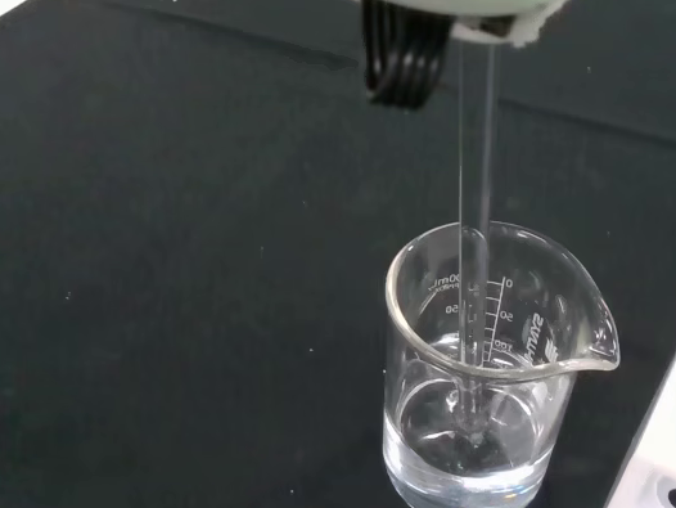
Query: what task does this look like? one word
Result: Stirring
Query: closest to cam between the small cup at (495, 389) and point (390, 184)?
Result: That would be the small cup at (495, 389).
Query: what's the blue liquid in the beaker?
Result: It's clear, not blue.
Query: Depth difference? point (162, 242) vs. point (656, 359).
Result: by 5.6 centimetres
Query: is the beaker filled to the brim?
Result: No, there's only some liquid near the bottom.
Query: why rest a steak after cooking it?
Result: Resting helps it hold on to its juices when you cut it.
